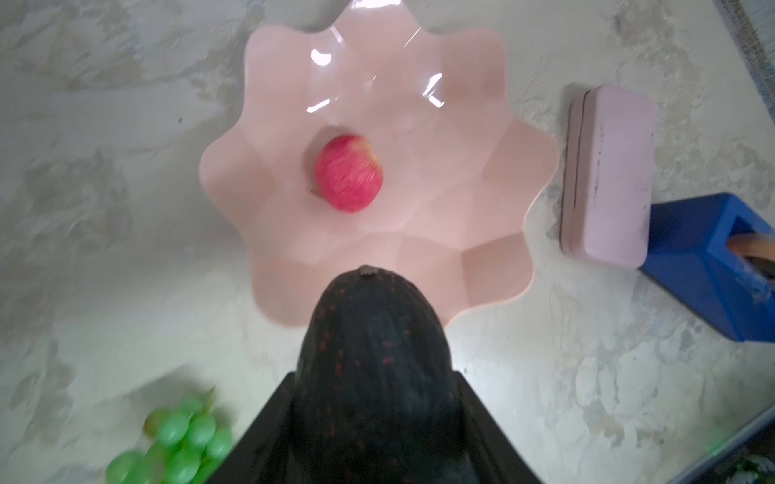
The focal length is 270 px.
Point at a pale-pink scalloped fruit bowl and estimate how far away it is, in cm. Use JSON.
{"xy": [473, 176], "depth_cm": 24.6}
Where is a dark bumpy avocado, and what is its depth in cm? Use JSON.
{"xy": [368, 331], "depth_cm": 7.3}
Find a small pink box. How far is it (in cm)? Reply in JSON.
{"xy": [608, 176], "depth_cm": 25.2}
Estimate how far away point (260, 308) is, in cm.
17.0
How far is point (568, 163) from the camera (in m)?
0.28
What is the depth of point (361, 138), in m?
0.21
